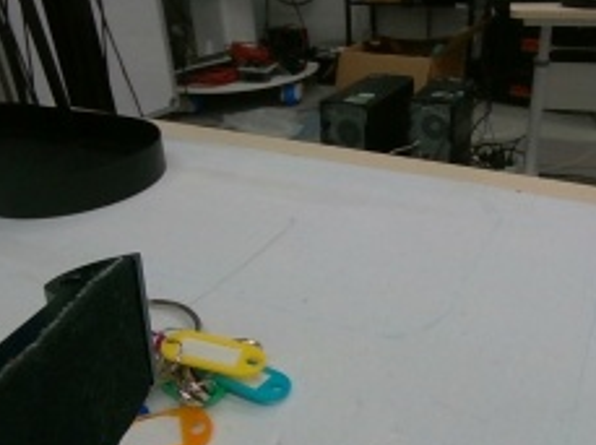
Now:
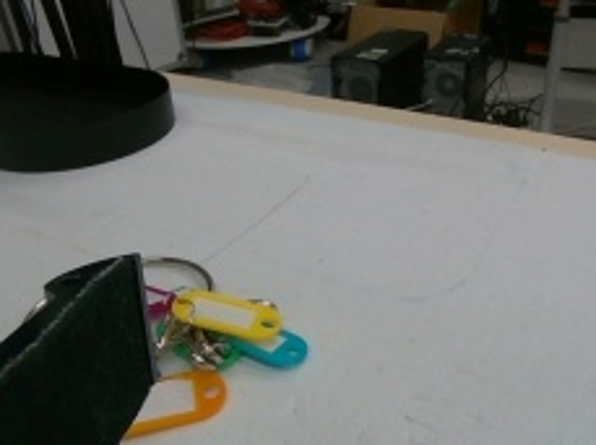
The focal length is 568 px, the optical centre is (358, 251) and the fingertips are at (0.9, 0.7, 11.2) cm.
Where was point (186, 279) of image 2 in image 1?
[174, 320]
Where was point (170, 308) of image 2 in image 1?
[160, 348]
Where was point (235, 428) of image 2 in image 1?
out of view
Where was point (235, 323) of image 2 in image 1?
[221, 362]
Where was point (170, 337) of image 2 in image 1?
[159, 375]
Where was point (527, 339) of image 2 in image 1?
[499, 372]
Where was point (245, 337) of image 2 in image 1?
[231, 374]
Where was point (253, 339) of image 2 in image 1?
[238, 376]
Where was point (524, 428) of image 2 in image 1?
out of view
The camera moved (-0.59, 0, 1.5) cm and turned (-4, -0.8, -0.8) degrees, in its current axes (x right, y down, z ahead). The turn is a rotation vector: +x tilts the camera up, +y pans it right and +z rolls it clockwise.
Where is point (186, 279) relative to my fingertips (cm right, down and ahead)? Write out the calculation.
In image 1: (174, 320)
Lens distortion: small
With the camera's turn undone = (174, 320) rotated by (4, 0.8, 0.8) degrees = (183, 277)
Disparity in x = 183 - 186 = -3 px, too small to triangulate
Depth by eye ≈ 29.1 cm
Right of the camera = (x - centre x) · depth / focal length = (186 - 358) · 29.1 / 568 = -8.8 cm
Down from the camera = (y - centre y) · depth / focal length = (279 - 251) · 29.1 / 568 = 1.4 cm
From the fingertips = (right, down, depth) - fingertips = (-8.8, 1.4, 29.1) - (0.9, 0.7, 11.2) = (-9.7, 0.7, 17.9) cm
Between the fingers? no
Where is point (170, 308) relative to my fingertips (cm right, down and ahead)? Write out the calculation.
In image 1: (160, 348)
Lens distortion: small
With the camera's turn undone = (160, 348) rotated by (4, 0.8, 0.8) degrees = (170, 305)
Disparity in y = 305 - 308 = -3 px, too small to triangulate
Depth by eye ≈ 25.9 cm
Right of the camera = (x - centre x) · depth / focal length = (170 - 358) · 25.9 / 568 = -8.6 cm
Down from the camera = (y - centre y) · depth / focal length = (308 - 251) · 25.9 / 568 = 2.6 cm
From the fingertips = (right, down, depth) - fingertips = (-8.6, 2.6, 25.9) - (0.9, 0.7, 11.2) = (-9.5, 1.9, 14.7) cm
Between the fingers? no
